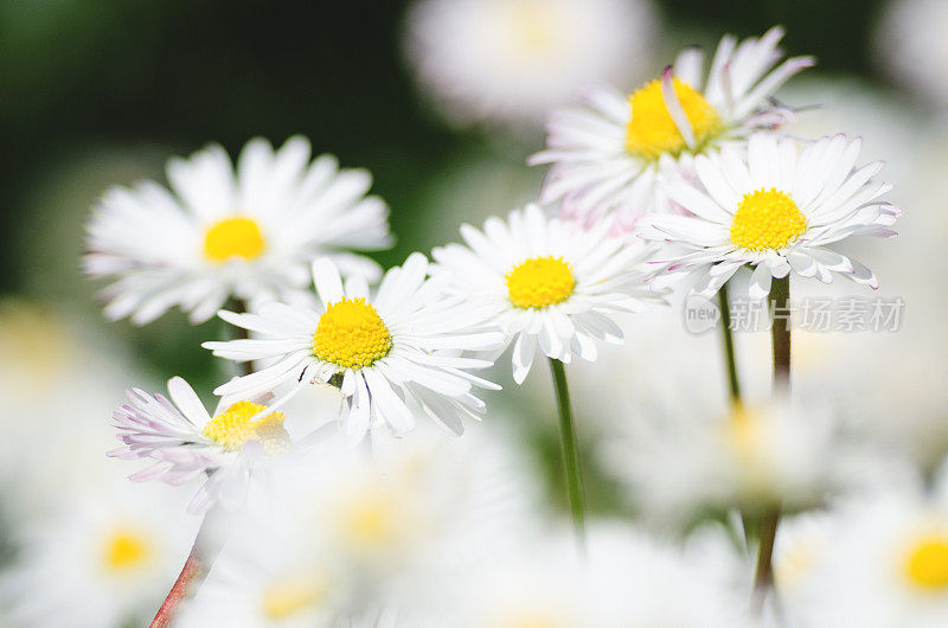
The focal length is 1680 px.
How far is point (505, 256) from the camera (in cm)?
12.8
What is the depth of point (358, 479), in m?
0.107
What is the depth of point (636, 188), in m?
0.130
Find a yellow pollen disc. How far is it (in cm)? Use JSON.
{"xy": [660, 122], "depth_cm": 13.1}
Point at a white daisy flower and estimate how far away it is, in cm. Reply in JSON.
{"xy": [232, 231], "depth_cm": 15.3}
